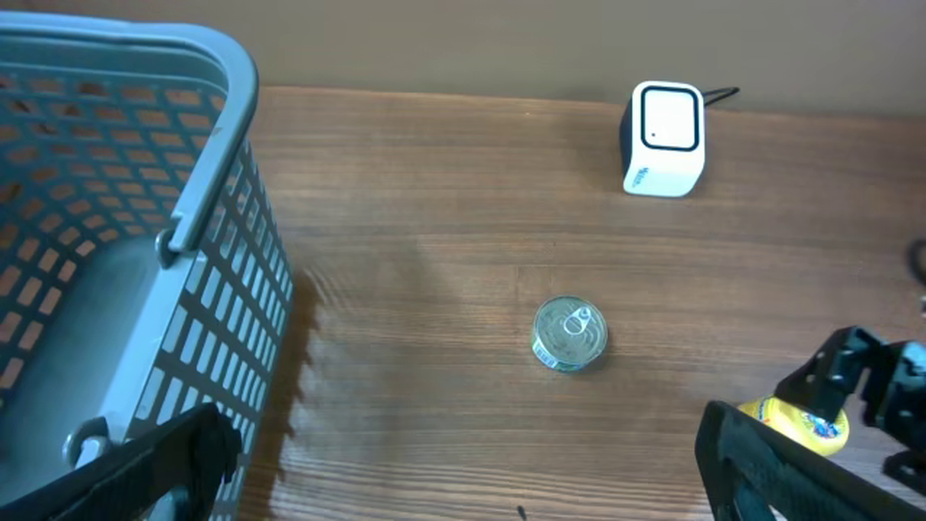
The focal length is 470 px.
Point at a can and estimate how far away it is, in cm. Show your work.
Location: (570, 327)
Endpoints: (570, 295), (570, 371)
Size in pixels = 371 - 295 = 76 px
Physical size ≈ 7.9 cm
Depth = focal length · physical size / size in pixels = 470 · 7.9 / 76 = 48.9 cm
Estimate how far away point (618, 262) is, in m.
0.559
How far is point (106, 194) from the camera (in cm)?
45.1
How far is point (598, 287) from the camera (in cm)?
54.2
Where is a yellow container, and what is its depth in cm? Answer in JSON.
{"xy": [821, 434], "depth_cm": 34.9}
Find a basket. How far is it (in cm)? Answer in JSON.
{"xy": [88, 73], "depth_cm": 33.5}
